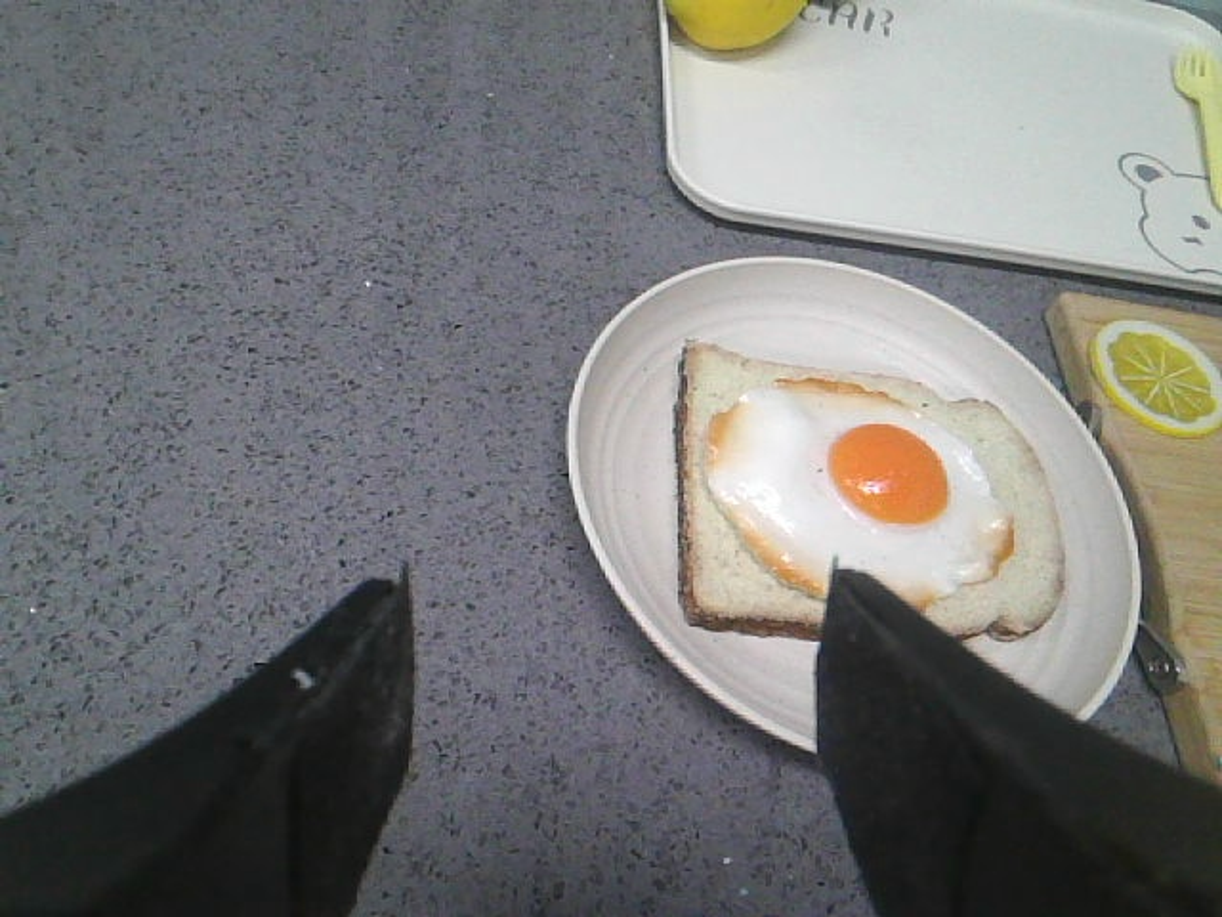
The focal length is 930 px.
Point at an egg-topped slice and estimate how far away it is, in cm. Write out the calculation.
Pixel: (825, 472)
Edge pixels: (707, 477), (1002, 504)
Span in the image = √((1002 - 707)² + (504 - 477)²) = 296 px
Physical span ≈ 10.6 cm
Distance = focal length · physical span / span in the image = 930 · 10.6 / 296 = 33.3 cm
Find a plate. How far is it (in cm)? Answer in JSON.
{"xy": [791, 310], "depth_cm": 37.8}
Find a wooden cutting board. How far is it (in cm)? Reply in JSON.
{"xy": [1169, 476], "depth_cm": 36.7}
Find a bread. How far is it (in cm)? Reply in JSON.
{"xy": [728, 591], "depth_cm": 29.0}
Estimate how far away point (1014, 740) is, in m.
0.08
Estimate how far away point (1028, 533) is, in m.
0.33
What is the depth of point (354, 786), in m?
0.09
